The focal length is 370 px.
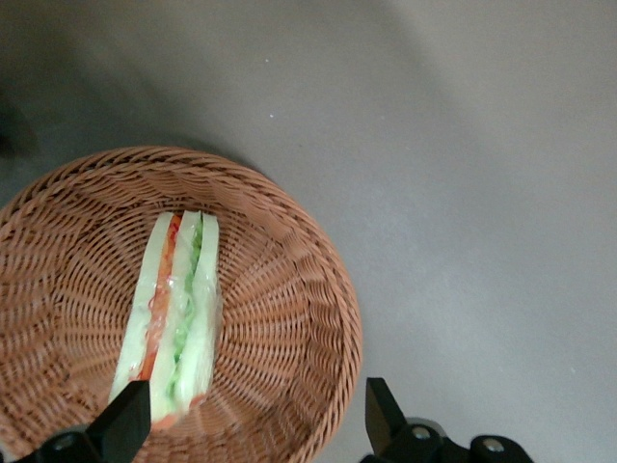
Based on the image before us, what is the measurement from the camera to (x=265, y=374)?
324mm

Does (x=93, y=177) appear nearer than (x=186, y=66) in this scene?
Yes

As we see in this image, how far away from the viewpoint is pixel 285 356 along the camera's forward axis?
320mm

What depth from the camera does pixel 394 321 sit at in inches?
13.29

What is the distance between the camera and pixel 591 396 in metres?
0.362

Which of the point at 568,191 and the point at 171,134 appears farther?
the point at 568,191

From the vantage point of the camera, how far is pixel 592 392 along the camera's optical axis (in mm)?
361

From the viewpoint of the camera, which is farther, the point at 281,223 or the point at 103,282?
the point at 103,282

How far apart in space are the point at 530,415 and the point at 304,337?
0.787 ft

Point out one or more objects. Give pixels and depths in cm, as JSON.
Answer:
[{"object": "sandwich", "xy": [174, 313], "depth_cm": 25.3}, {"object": "basket", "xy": [281, 319], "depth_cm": 31.6}]

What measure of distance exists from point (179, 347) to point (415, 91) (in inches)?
10.49

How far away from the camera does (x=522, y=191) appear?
1.064ft

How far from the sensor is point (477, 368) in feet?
1.149

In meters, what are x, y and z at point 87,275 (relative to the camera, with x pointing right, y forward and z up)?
(-0.180, 0.299, -0.031)

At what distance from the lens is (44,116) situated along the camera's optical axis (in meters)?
0.292

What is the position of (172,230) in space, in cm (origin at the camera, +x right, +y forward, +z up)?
(-10.2, 27.4, 0.5)

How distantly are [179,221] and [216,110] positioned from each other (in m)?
0.094

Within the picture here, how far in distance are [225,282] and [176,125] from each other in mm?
132
